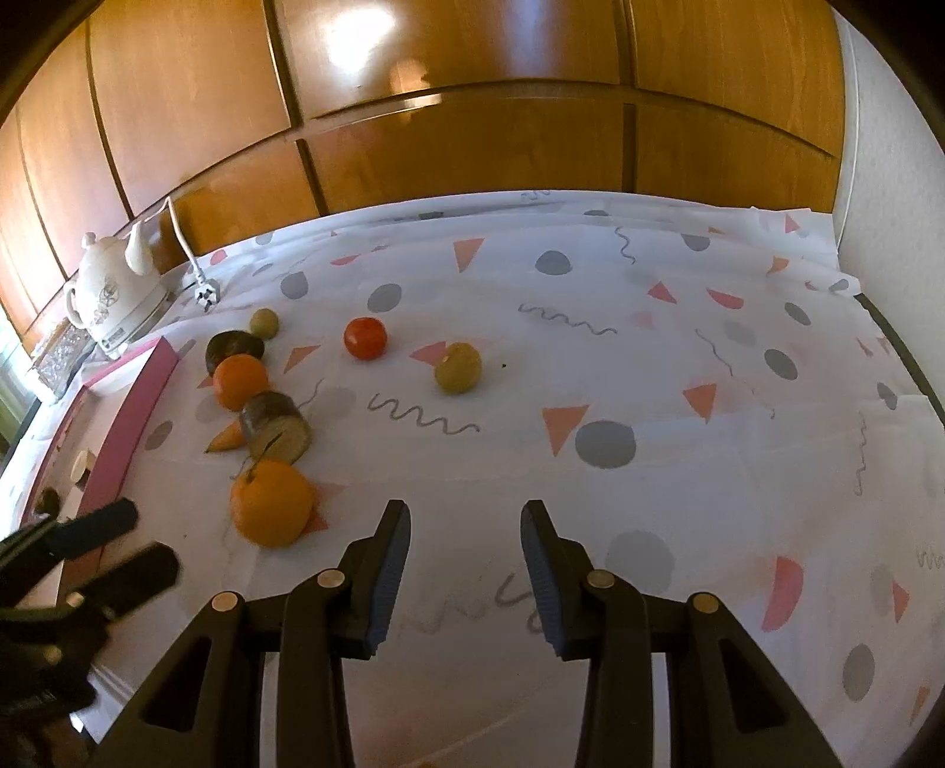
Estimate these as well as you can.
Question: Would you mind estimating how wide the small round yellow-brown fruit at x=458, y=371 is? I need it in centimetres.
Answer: 2.3 centimetres

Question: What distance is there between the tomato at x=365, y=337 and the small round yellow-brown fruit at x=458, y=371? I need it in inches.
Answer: 2.8 inches

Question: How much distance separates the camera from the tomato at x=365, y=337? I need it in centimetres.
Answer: 22.3 centimetres

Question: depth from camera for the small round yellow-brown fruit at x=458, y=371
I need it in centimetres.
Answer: 19.5 centimetres

